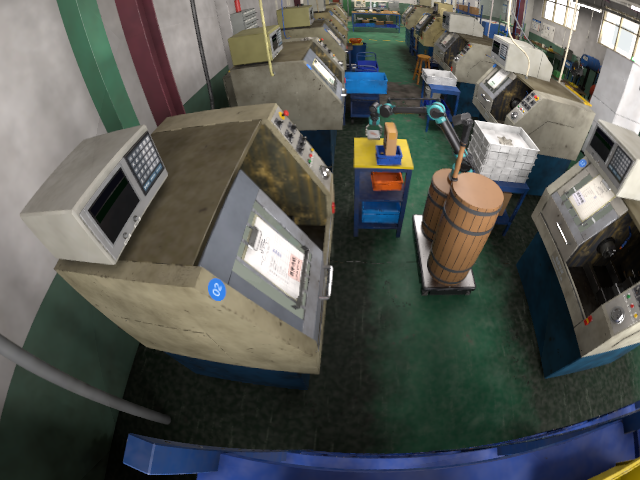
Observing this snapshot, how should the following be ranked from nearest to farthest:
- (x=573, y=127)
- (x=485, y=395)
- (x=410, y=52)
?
1. (x=485, y=395)
2. (x=573, y=127)
3. (x=410, y=52)

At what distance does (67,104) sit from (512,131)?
361.5cm

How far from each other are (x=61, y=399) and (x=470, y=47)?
20.012 feet

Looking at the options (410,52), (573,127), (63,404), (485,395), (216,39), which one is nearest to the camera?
(63,404)

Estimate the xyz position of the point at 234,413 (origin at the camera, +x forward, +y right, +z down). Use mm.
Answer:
(1832, -620, 1259)

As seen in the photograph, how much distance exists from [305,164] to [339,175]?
1.890 m

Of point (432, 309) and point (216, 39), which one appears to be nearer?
point (432, 309)

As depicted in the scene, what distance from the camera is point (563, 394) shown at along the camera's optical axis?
1.592 metres

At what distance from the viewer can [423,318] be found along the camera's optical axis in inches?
87.65

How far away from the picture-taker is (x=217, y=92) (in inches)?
139.43

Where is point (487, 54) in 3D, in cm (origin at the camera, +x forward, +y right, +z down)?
(343.1, 258.9, -286.8)

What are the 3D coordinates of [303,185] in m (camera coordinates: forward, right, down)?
(1.747, -0.099, -0.326)

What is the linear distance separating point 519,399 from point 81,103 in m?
3.868

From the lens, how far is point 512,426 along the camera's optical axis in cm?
154.7

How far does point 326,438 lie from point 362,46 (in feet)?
24.056

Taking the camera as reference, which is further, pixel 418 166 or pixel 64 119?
pixel 418 166

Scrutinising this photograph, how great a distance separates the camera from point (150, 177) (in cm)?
97.3

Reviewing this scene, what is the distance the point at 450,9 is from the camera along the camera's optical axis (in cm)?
499.7

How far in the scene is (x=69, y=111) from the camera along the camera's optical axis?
1347mm

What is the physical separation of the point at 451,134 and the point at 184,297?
1.956 meters

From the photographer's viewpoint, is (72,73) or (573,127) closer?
(72,73)

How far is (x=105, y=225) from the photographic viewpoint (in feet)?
2.471

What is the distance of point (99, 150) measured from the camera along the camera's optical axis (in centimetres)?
84.1
